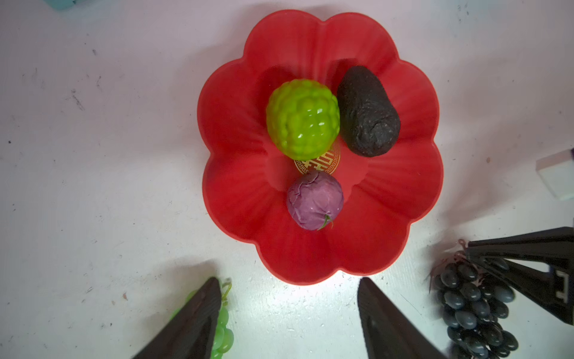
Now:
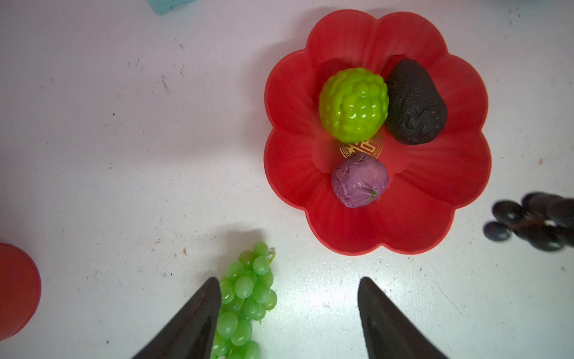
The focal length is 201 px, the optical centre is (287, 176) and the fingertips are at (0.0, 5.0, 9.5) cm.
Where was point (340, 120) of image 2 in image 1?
[288, 139]
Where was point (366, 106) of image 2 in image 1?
[313, 125]
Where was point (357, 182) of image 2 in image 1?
[310, 207]
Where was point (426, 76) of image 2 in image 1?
[377, 85]
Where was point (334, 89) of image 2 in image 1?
[278, 105]
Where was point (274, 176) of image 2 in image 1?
[217, 207]
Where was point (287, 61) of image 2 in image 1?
[223, 73]
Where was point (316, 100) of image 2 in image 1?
[263, 112]
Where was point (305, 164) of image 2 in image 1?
[257, 185]
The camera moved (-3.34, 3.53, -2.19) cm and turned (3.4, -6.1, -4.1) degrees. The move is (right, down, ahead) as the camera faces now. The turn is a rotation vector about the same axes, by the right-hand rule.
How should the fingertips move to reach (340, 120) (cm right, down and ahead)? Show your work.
In image 1: (288, 139)
Lens distortion: small
With the camera's turn undone = (288, 139) rotated by (-3.4, 6.1, 4.1) degrees = (312, 152)
Parallax in y = 152 - 120 = 32 px
Pixels from centre = 152 - 176 = -24 px
Depth = (focal length × move down - pixels from centre × move ahead) / parallax = (201 × 3.53 - (-24) × (-2.19)) / 32 = (709.53 - 52.56) / 32 = 656.97 / 32 = 20.5 cm
Right of the camera ≈ 5.5 cm
Down from the camera ≈ -5.4 cm
From the fingertips = (right, down, depth) - fingertips = (5.5, -5.4, 20.5) - (0.0, 5.0, 9.5) = (5.5, -10.4, 11.0) cm
Between the fingers? no
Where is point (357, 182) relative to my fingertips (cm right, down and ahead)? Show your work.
In image 1: (310, 207)
Lens distortion: small
With the camera's turn undone = (310, 207) rotated by (-3.4, 6.1, 4.1) degrees = (330, 222)
Parallax in y = 222 - 182 = 40 px
Pixels from centre = 222 - 176 = 46 px
Depth = (focal length × move down - pixels from centre × move ahead) / parallax = (201 × 3.53 - 46 × (-2.19)) / 40 = (709.53 - (-100.74)) / 40 = 810.27 / 40 = 20.3 cm
Right of the camera = (x - centre x) × depth / focal length = (357 - 287) × 20.3 / 201 = 7.1 cm
Down from the camera = (y - centre y) × depth / focal length = (182 - 176) × 20.3 / 201 = 0.6 cm
From the fingertips = (right, down, depth) - fingertips = (7.1, 0.6, 20.3) - (0.0, 5.0, 9.5) = (7.1, -4.4, 10.8) cm
Between the fingers? no
